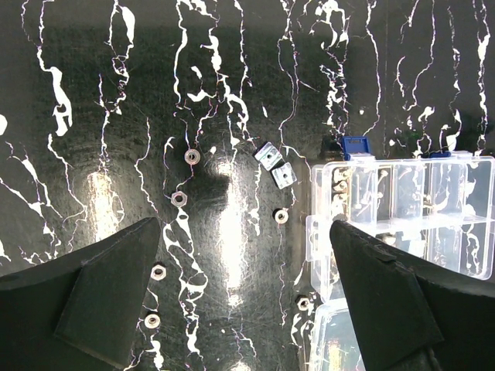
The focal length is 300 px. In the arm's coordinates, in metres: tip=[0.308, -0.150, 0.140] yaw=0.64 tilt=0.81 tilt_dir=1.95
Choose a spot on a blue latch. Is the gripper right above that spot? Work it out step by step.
Blue latch: pixel (354, 146)
Going straight down, the gripper lands at: (207, 196)
Offset right in the image ≈ 0.136 m
Offset up in the image ≈ 0.048 m
Image right, in the arm's axes = (cos(yaw), sin(yaw)) = (cos(0.64), sin(0.64)) = (0.802, 0.597)
Image up, in the arm's axes = (-sin(yaw), cos(yaw)) = (-0.597, 0.802)
Move = offset right × image right + offset up × image up = 0.136 × (0.802, 0.597) + 0.048 × (-0.597, 0.802) = (0.080, 0.120) m
Goal = tip + move = (0.308, -0.150) + (0.080, 0.120) = (0.388, -0.030) m
Length of the move = √(0.080² + 0.120²) = 0.144 m
Lined up (within 0.02 m)? 0.144 ≥ 0.02, so no
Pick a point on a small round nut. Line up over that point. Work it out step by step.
Small round nut: pixel (179, 197)
Going straight down, the gripper lands at: (207, 196)
Offset right in the image ≈ -0.025 m
Offset up in the image ≈ 0.000 m
Image right, in the arm's axes = (cos(yaw), sin(yaw)) = (cos(0.64), sin(0.64)) = (0.802, 0.597)
Image up, in the arm's axes = (-sin(yaw), cos(yaw)) = (-0.597, 0.802)
Move = offset right × image right + offset up × image up = -0.025 × (0.802, 0.597) + 0.000 × (-0.597, 0.802) = (-0.020, -0.015) m
Goal = tip + move = (0.308, -0.150) + (-0.020, -0.015) = (0.288, -0.165) m
Length of the move = √((-0.020)² + (-0.015)²) = 0.025 m
Lined up before the move (within 0.02 m)? 0.025 ≥ 0.02, so no
